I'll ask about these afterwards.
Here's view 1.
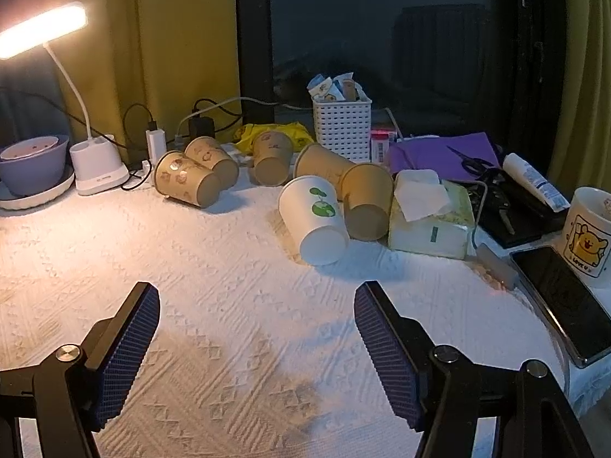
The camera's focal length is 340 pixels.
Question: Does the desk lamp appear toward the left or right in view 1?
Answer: left

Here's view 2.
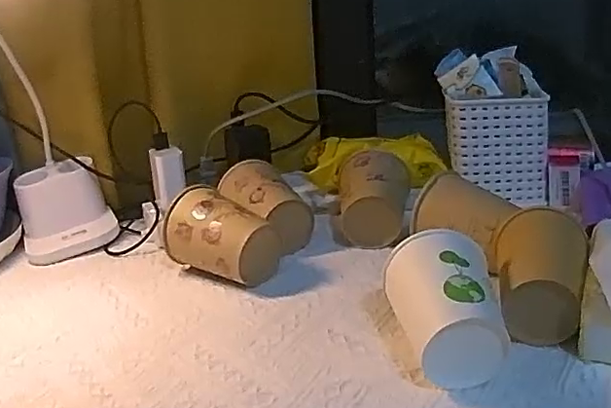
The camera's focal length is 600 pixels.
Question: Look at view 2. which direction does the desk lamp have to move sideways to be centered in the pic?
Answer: right

